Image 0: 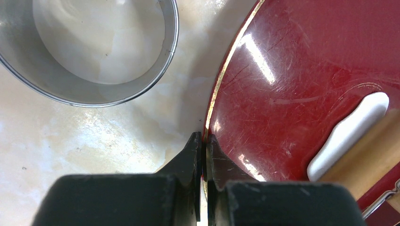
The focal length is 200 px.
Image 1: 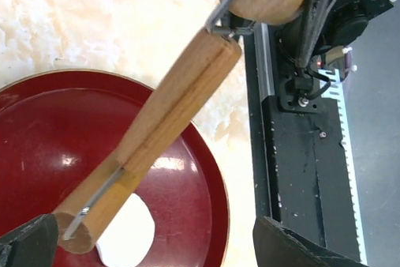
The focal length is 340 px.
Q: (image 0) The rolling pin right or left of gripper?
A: Right.
